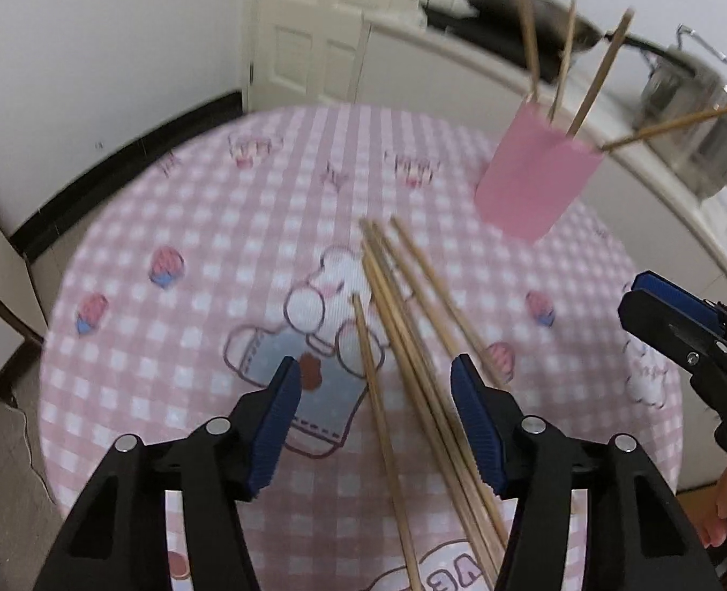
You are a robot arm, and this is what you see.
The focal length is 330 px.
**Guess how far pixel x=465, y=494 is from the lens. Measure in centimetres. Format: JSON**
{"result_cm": 15.4}

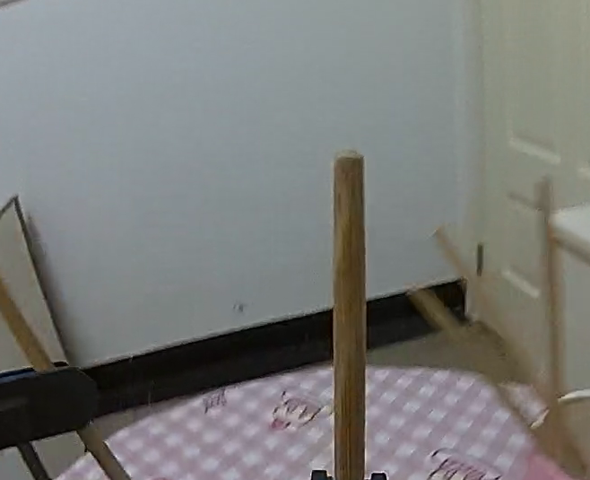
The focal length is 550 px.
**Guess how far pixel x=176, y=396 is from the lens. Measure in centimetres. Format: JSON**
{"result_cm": 167.6}

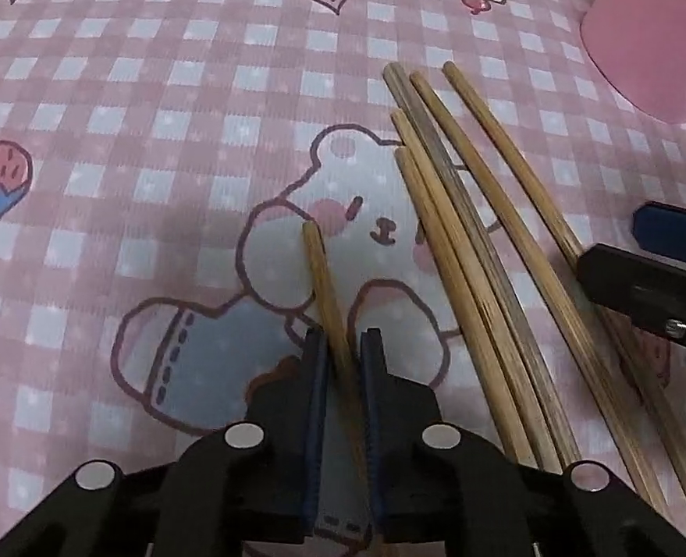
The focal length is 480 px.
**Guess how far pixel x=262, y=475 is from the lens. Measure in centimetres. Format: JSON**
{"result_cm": 7.7}

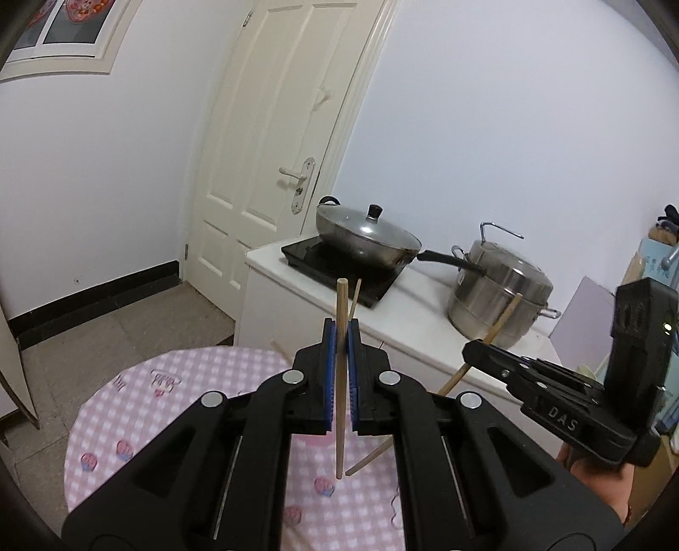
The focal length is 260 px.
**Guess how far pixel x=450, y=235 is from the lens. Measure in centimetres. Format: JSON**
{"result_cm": 88.0}

